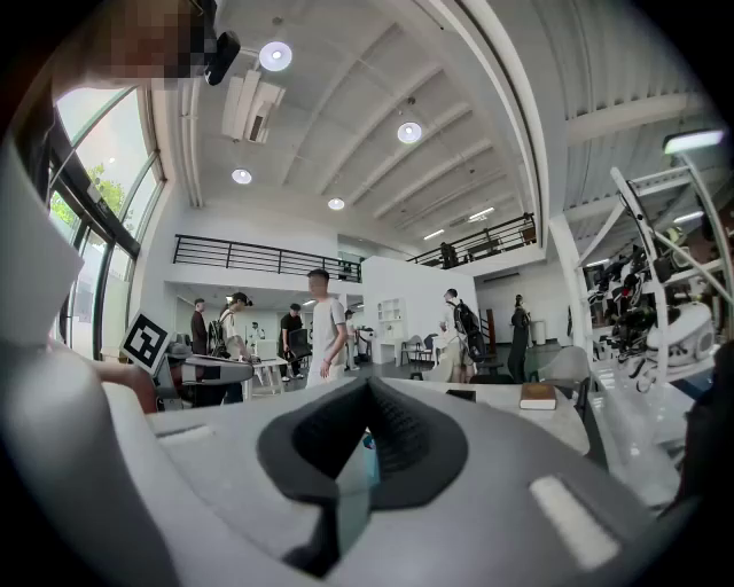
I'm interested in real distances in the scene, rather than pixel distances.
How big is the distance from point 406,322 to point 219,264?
5671 mm

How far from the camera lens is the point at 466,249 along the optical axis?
5.261m

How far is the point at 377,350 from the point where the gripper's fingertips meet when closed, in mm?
5167

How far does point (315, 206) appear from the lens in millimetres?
6190

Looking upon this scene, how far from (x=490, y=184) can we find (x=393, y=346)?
24.036ft

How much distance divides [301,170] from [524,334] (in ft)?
22.805

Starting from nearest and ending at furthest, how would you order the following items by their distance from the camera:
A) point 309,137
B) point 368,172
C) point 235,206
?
point 309,137, point 235,206, point 368,172

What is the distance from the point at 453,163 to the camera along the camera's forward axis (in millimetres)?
4707

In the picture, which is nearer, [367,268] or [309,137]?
[309,137]

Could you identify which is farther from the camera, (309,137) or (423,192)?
(423,192)

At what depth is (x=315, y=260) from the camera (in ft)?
19.163

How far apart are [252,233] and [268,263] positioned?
1.142 meters

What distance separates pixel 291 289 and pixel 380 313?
2906 millimetres

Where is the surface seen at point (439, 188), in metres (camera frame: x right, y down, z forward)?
(2.889, -4.160, 6.026)

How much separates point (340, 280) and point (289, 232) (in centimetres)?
244.5

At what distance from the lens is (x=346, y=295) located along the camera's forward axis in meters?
6.347

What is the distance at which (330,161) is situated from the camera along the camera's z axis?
4811 millimetres

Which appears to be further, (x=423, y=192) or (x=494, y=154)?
(x=423, y=192)

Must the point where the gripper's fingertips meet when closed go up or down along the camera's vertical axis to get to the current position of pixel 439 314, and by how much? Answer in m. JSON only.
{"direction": "down", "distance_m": 0.524}

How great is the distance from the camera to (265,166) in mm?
4407

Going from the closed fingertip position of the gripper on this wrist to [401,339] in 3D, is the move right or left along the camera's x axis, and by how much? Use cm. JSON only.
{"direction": "right", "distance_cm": 97.4}

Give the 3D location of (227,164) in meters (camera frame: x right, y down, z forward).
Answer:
(-4.484, -4.099, 3.848)

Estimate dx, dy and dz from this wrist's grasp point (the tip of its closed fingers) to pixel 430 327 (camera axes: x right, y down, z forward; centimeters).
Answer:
(167.2, 87.6, 426.5)

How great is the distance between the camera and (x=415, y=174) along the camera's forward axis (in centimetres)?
557.9

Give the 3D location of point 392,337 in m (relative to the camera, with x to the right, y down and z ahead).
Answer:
(0.760, 1.376, 5.101)

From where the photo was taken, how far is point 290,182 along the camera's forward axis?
539.9 centimetres

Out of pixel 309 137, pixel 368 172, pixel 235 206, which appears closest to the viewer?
pixel 309 137
